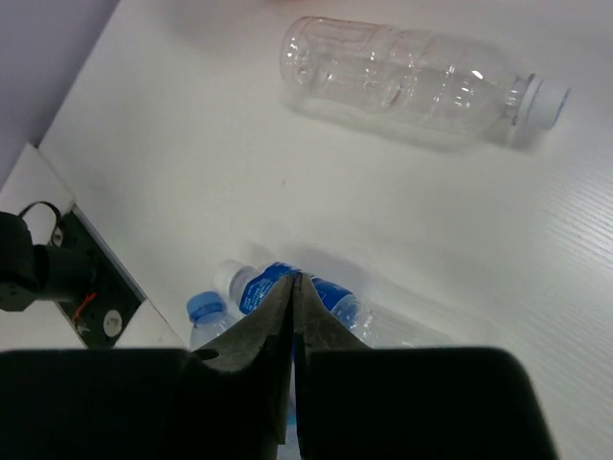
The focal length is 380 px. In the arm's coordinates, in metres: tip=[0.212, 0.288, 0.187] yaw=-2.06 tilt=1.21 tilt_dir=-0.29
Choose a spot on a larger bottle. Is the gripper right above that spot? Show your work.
Larger bottle: pixel (450, 83)
Going straight down, the gripper lands at: (401, 310)
Error right in the image ≈ 0.059 m
Error up in the image ≈ 0.156 m
Image right, in the arm's axes = (cos(yaw), sin(yaw)) = (cos(-2.06), sin(-2.06)) = (-0.470, -0.883)
Image up, in the arm's axes = (-sin(yaw), cos(yaw)) = (0.883, -0.470)
Move = error right × image right + error up × image up = 0.059 × (-0.470, -0.883) + 0.156 × (0.883, -0.470) = (0.110, -0.125) m
New position = tip + move = (0.212, 0.288) + (0.110, -0.125) = (0.322, 0.163) m
Distance to move = √(0.110² + (-0.125)²) = 0.167 m
Lined up (within 0.02 m)? 0.167 ≥ 0.02, so no
